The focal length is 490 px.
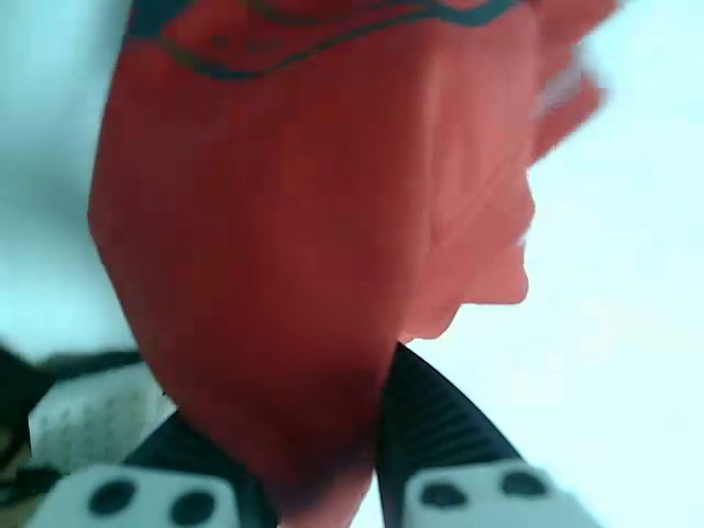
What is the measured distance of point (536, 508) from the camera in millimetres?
70

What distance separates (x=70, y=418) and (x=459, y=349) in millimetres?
166

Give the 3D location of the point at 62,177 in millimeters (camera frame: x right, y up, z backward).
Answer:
(-108, 31, -179)

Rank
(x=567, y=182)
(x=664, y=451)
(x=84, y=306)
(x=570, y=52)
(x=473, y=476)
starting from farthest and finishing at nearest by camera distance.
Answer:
(x=664, y=451)
(x=84, y=306)
(x=567, y=182)
(x=570, y=52)
(x=473, y=476)

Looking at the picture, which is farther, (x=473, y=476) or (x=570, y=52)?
(x=570, y=52)

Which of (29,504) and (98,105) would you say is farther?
(29,504)

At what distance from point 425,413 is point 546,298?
0.381ft

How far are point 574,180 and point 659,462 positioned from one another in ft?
0.506

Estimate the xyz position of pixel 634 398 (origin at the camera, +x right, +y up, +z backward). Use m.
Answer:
(0.119, -0.059, -0.219)

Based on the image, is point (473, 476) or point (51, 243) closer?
point (473, 476)

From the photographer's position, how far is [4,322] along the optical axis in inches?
8.18

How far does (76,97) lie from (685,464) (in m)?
0.301

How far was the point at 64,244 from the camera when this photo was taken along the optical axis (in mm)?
191

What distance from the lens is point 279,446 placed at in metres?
0.095

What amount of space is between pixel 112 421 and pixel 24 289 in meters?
0.065

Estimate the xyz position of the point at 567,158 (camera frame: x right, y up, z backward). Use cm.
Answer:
(6.9, 3.6, -17.0)

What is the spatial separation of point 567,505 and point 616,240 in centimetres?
13.7

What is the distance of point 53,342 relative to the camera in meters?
0.212

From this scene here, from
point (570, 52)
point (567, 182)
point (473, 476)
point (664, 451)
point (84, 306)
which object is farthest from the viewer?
point (664, 451)

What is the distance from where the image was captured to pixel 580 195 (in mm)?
176

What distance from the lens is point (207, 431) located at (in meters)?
0.093

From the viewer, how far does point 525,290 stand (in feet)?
0.639

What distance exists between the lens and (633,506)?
0.822 ft
